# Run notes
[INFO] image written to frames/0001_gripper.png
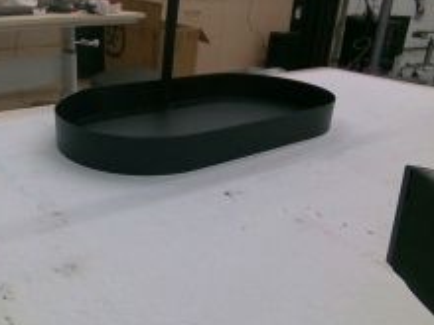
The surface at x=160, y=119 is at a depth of 17.1 inches.
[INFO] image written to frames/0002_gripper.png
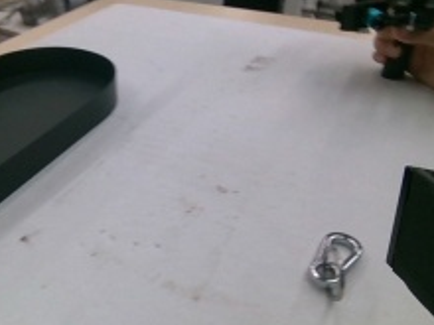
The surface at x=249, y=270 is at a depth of 10.6 inches.
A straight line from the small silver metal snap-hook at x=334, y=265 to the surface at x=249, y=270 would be 2.0 inches long.
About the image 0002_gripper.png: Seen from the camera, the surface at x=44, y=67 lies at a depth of 18.3 inches.
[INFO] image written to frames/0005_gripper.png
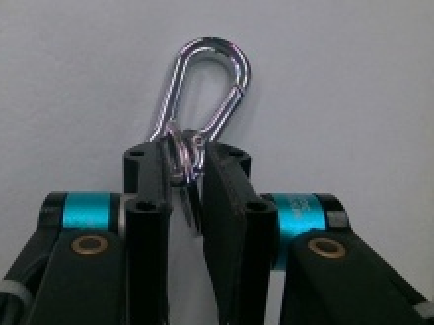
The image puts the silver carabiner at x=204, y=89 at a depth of 5.2 inches.
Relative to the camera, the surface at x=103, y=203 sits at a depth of 3.2 inches.
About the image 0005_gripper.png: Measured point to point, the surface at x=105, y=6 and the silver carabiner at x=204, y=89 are 1.6 inches apart.
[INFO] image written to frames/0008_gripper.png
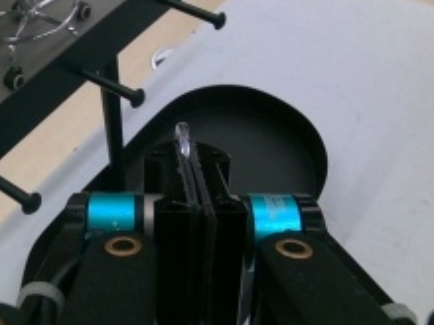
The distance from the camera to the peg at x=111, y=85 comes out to 7.4 inches.
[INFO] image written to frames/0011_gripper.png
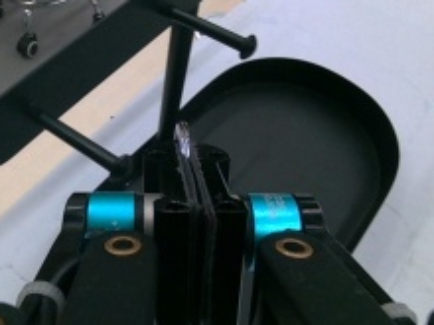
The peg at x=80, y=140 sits 4.9 inches from the camera.
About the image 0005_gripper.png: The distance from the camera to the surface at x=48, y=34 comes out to 4.9 inches.
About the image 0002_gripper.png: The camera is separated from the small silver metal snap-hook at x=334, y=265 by 10.8 inches.
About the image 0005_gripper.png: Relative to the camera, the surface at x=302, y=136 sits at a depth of 5.3 inches.
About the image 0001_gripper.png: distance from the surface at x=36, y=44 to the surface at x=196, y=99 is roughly 79.7 inches
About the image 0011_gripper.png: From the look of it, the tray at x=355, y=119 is 14.8 inches from the camera.
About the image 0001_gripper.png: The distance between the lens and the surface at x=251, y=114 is 18.7 inches.
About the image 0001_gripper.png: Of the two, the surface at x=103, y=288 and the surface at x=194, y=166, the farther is the surface at x=194, y=166.
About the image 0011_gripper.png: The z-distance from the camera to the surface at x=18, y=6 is 52.3 inches.
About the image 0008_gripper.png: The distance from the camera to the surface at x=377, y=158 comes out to 16.2 inches.
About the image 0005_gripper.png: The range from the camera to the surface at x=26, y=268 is 2.6 inches.
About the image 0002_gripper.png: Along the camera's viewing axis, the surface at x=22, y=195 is 11.9 inches out.
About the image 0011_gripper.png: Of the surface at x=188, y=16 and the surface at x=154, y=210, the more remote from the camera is the surface at x=188, y=16.
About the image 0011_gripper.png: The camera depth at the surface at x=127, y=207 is 3.4 inches.
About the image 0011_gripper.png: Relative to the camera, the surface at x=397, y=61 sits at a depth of 16.9 inches.
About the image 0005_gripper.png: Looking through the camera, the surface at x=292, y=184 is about 5.1 inches away.
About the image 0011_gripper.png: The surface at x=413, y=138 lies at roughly 15.1 inches from the camera.
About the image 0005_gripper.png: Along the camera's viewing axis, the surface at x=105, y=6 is 5.1 inches out.
